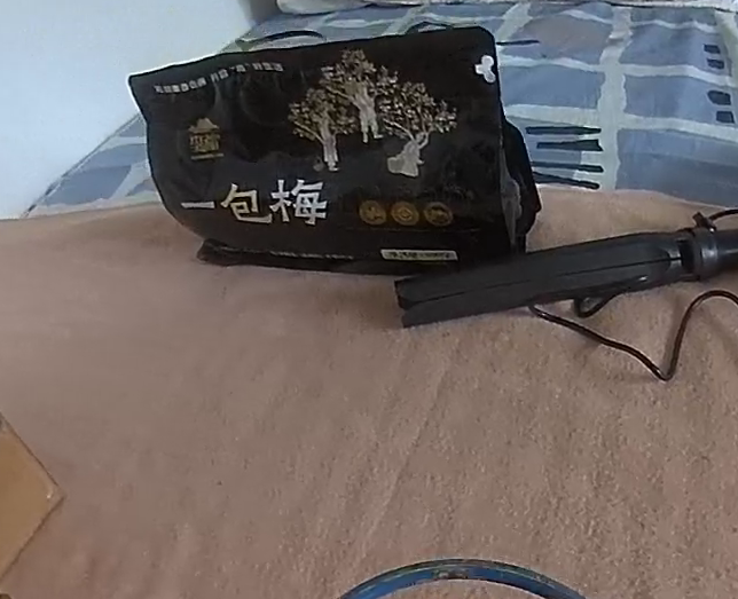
camera proximity the point at (436, 14) vs the point at (230, 149) - The point at (230, 149).
farther of the point at (601, 16) and the point at (389, 70) - The point at (601, 16).
the point at (635, 522) depth from viewpoint - 27.2 centimetres.
direct distance the point at (635, 522)–the point at (436, 14) - 84.6 centimetres.
estimated depth of the point at (48, 427) - 40.6 centimetres.
the point at (248, 76) depth from viewpoint - 39.9 centimetres.
